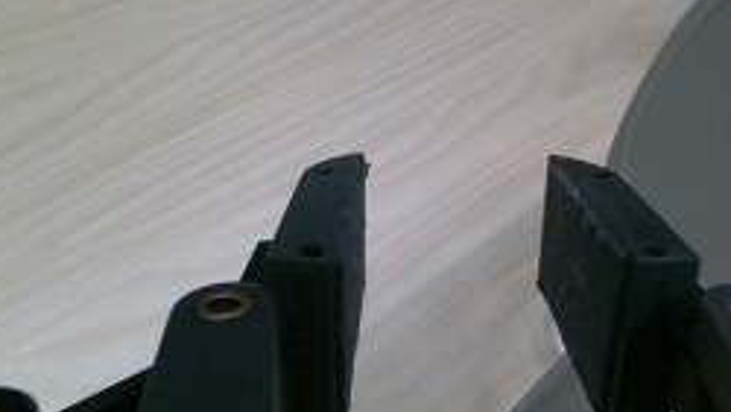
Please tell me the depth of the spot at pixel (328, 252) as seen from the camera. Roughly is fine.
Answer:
8 centimetres or so.
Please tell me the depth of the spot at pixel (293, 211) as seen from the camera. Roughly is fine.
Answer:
9 centimetres or so.
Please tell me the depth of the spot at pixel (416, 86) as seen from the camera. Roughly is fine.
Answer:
32 centimetres or so.
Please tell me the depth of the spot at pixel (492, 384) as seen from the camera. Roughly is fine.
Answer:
23 centimetres or so.
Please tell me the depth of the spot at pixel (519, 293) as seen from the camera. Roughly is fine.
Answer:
25 centimetres or so.
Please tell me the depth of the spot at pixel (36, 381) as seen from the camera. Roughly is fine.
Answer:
21 centimetres or so.
